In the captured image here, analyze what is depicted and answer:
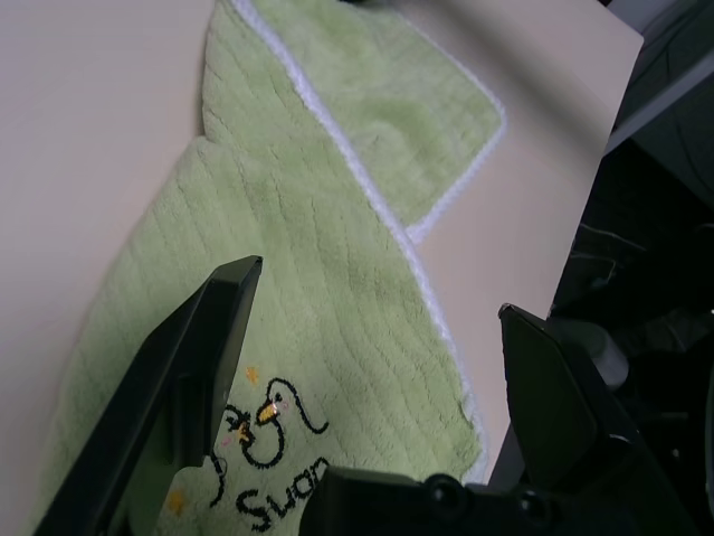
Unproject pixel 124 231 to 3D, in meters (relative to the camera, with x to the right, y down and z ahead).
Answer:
(-0.094, -0.015, 0.178)

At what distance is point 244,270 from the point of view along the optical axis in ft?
0.366

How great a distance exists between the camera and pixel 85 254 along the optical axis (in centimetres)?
16.8

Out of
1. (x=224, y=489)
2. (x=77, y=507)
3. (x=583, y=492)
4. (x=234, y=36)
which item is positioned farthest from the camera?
(x=234, y=36)

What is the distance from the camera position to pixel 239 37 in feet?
0.795

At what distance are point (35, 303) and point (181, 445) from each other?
11.0 centimetres

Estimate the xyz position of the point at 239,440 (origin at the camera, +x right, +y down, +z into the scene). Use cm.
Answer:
(-4.4, 6.5, 16.6)

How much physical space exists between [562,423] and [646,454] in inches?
0.65

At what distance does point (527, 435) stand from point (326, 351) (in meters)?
0.106

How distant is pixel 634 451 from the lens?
78mm

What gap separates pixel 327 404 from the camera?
0.613ft

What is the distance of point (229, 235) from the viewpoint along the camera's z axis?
0.194 m

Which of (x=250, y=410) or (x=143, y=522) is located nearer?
(x=143, y=522)

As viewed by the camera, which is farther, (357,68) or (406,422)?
(357,68)

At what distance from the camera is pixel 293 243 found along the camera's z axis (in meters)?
0.207

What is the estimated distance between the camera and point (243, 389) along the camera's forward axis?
6.79 inches

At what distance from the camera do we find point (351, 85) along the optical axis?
0.281m

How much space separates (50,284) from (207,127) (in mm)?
100

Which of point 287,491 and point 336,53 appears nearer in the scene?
point 287,491

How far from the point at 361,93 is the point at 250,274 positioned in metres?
0.207

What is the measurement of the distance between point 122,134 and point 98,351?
99 mm

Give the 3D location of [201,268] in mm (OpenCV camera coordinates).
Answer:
(-64, 0, 182)

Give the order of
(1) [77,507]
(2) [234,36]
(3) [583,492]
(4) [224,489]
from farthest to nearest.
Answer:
(2) [234,36] → (4) [224,489] → (3) [583,492] → (1) [77,507]
